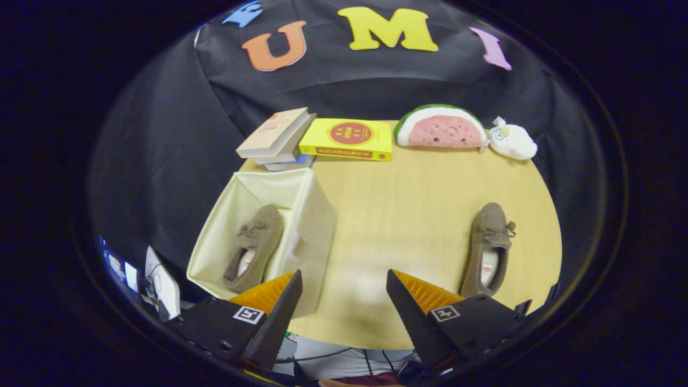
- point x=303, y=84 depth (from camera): 24.2 inches
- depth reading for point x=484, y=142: 16.1 inches
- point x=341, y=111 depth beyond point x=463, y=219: 15.7 inches
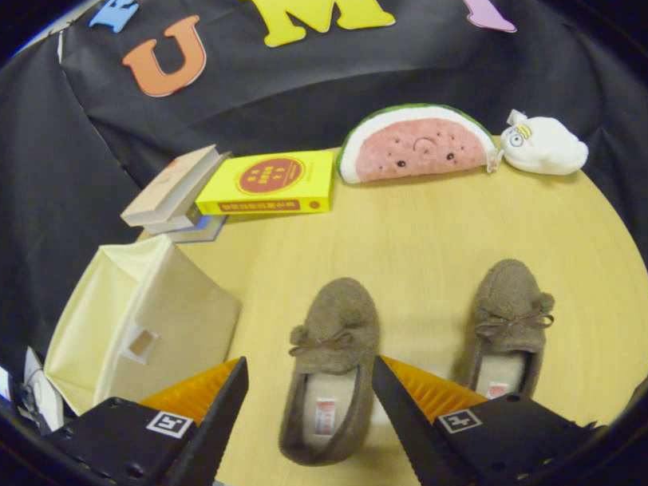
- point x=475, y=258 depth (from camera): 12.1 inches
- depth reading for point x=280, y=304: 13.3 inches
